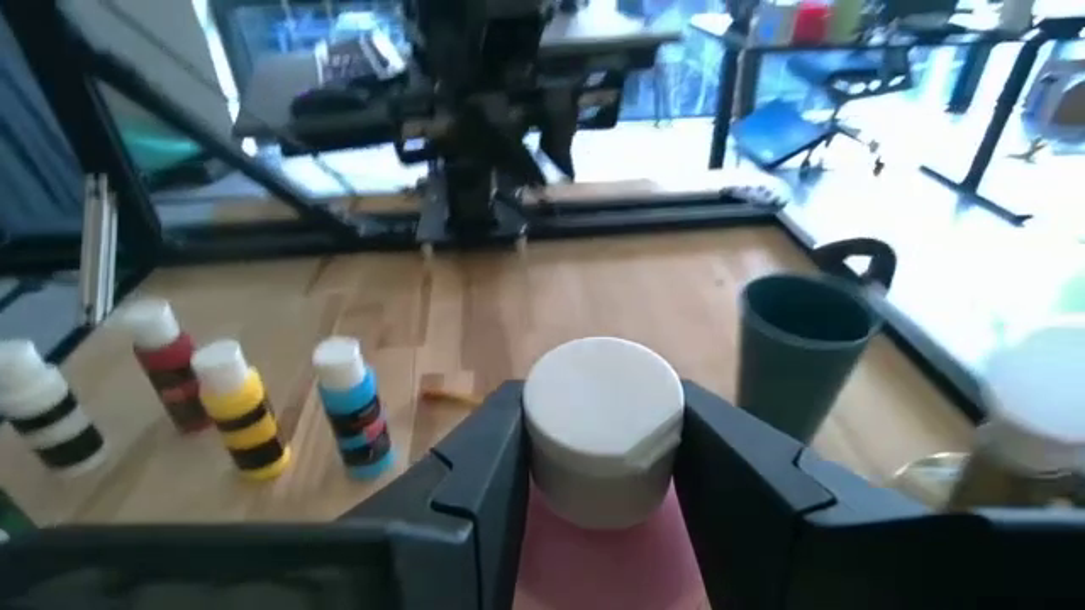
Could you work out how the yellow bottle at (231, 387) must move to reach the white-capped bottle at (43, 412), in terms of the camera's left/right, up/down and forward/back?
Left 12.8cm, down 1.8cm, forward 1.5cm.
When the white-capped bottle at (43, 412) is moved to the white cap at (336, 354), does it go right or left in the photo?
Right.
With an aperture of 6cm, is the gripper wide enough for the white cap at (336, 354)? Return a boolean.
True
